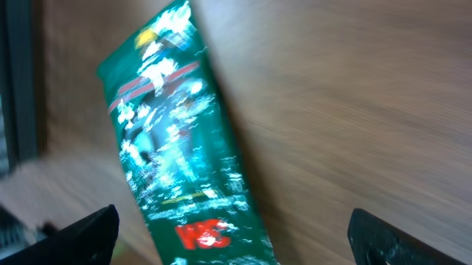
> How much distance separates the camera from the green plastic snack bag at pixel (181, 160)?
23.0 centimetres.
